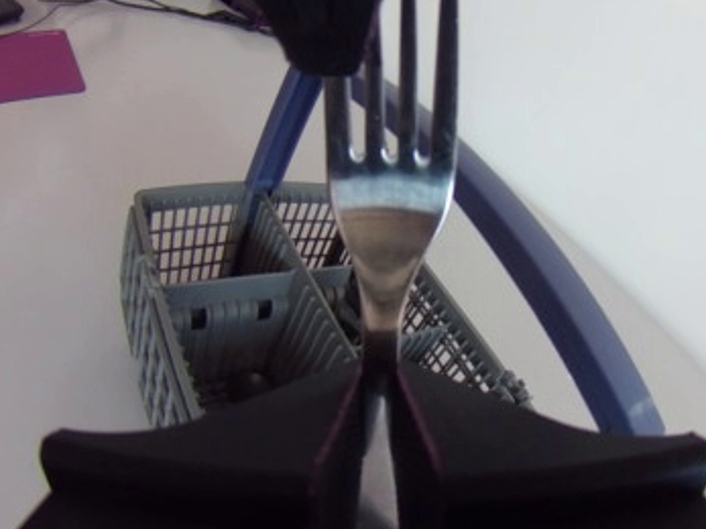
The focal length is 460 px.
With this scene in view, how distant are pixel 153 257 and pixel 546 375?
1.207 feet

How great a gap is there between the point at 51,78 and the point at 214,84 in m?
0.236

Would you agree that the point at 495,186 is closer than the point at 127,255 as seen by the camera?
Yes

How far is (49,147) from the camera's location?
1.264 ft

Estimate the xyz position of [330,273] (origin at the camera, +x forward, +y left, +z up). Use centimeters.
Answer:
(24.5, 1.2, -0.5)

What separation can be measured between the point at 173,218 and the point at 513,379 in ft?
0.645

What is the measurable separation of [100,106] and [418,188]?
522 millimetres

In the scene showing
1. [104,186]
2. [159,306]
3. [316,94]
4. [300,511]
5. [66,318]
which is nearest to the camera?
[300,511]

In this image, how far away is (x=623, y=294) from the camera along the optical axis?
599mm

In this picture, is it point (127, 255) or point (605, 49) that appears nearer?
point (127, 255)

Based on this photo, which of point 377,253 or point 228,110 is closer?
point 377,253

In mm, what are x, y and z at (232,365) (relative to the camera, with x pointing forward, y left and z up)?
(247, 67, -56)

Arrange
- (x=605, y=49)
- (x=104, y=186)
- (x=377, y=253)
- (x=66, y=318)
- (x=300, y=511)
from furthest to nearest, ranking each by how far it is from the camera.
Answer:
(x=605, y=49) → (x=104, y=186) → (x=66, y=318) → (x=377, y=253) → (x=300, y=511)

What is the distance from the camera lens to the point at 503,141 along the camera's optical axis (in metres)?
0.710

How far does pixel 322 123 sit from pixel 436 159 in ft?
1.898

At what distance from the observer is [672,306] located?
1.852ft

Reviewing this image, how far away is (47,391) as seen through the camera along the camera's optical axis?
0.234 m

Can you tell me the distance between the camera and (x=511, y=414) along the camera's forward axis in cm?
6.1

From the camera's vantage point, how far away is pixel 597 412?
0.314 ft

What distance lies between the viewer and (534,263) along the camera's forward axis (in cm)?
11.1

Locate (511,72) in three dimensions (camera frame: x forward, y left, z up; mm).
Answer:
(669, -253, 310)

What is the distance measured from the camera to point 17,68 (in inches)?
17.97

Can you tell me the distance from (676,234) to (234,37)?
82.5 centimetres
